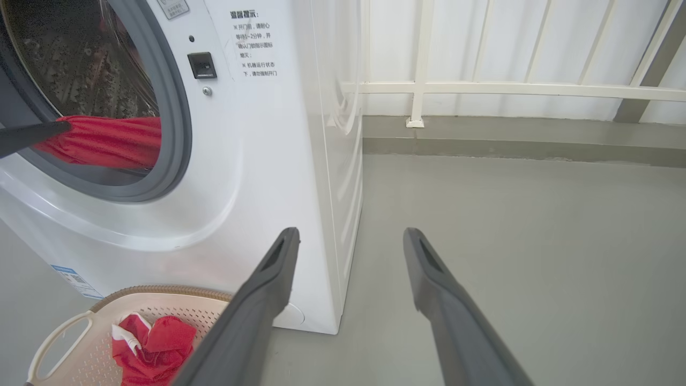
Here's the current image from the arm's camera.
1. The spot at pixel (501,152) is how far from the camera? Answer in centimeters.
100.9 centimeters
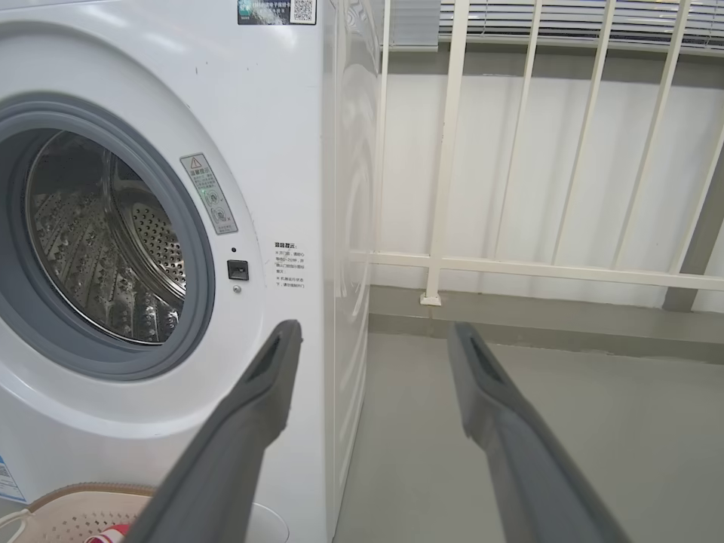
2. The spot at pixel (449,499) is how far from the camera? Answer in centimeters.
64.4 centimeters
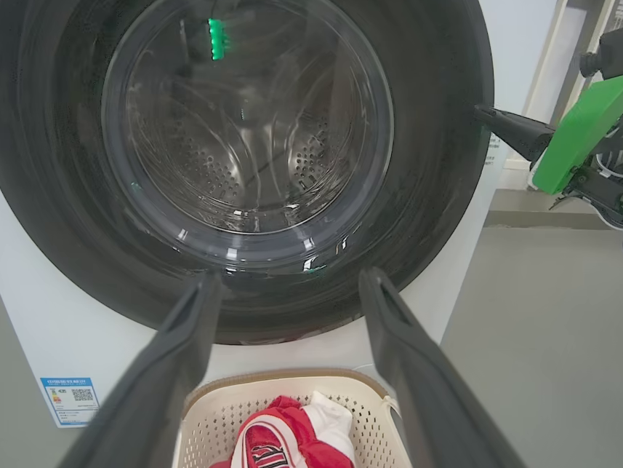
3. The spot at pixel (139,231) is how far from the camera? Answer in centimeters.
41.0 centimeters
